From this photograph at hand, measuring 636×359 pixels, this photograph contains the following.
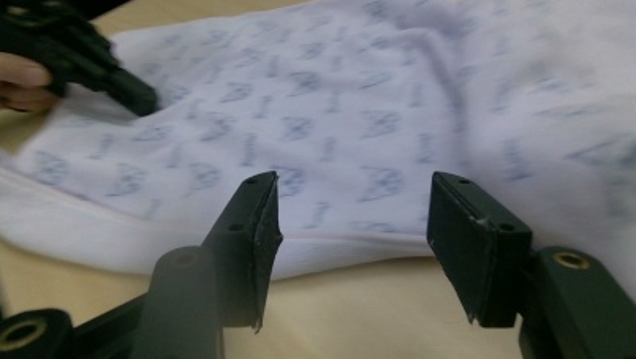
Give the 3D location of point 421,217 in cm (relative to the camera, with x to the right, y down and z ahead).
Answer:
(5.9, 2.2, 19.5)

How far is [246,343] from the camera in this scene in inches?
6.92

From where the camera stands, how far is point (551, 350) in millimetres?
61

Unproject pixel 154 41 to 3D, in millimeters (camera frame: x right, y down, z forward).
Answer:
(-185, -156, 389)

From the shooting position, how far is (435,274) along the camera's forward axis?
6.95 inches

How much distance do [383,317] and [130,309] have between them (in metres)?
0.13

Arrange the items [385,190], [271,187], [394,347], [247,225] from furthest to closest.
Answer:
[385,190]
[394,347]
[271,187]
[247,225]

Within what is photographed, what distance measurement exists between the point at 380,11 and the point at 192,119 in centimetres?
21.4

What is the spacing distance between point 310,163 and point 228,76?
0.477 feet

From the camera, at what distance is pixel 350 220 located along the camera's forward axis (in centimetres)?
20.5

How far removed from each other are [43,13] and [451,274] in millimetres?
344

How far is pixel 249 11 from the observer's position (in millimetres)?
410

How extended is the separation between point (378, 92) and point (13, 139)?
348 millimetres

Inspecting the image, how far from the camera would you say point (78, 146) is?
0.937ft

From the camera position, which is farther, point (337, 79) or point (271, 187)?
point (337, 79)

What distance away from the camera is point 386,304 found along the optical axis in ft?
0.57

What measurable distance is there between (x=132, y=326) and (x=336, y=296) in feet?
0.43

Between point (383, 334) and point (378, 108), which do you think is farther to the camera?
point (378, 108)

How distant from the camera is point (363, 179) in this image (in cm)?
22.0

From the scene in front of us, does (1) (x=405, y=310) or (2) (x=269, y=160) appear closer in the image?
(1) (x=405, y=310)

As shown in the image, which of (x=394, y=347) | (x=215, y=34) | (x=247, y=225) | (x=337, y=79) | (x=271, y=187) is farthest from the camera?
(x=215, y=34)

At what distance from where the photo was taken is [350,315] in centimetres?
17.3

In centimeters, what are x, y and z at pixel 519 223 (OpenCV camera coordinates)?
(4.2, 0.9, 7.1)
